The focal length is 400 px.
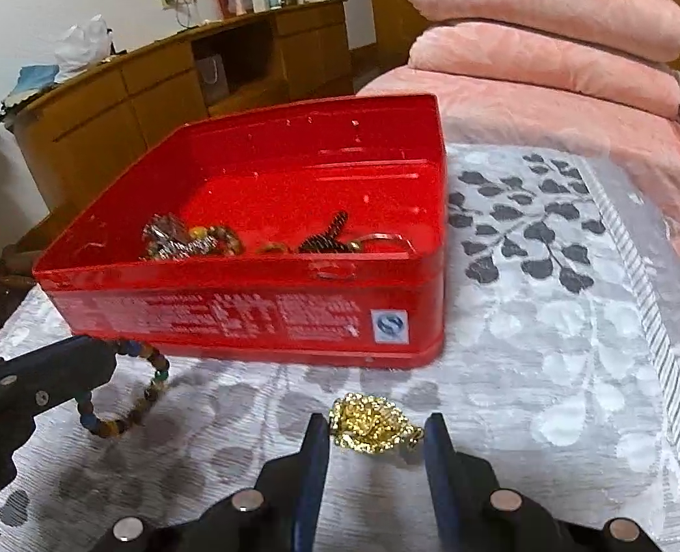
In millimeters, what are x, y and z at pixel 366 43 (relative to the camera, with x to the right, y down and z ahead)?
(197, -2294, 3440)

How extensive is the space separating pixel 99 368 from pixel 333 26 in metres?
2.803

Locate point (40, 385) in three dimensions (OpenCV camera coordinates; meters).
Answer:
(-0.102, 0.032, 0.103)

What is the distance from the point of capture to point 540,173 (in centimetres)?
31.6

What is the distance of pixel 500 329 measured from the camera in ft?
0.635

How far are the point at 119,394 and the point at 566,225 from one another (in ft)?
1.024

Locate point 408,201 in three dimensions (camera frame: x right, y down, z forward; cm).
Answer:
(5.2, -5.9, 30.4)

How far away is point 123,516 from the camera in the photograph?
0.143 metres

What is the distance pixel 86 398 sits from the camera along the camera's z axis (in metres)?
0.151

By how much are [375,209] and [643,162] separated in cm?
53.6

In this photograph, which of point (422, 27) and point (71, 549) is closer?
point (71, 549)

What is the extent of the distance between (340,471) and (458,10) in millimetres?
909

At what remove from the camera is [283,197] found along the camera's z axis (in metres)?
0.340

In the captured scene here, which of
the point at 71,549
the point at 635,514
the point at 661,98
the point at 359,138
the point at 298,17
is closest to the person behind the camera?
the point at 635,514

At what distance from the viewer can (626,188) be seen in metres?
0.286

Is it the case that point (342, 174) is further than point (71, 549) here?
Yes

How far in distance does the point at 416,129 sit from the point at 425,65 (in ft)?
2.070

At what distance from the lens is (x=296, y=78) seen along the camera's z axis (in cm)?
219.9

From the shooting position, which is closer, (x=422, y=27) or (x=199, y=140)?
(x=199, y=140)

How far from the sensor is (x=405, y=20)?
3240 mm

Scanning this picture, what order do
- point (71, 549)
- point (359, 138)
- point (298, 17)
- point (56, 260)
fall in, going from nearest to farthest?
point (71, 549) → point (56, 260) → point (359, 138) → point (298, 17)

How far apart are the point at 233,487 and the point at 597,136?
707 mm

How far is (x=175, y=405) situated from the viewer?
0.190 metres
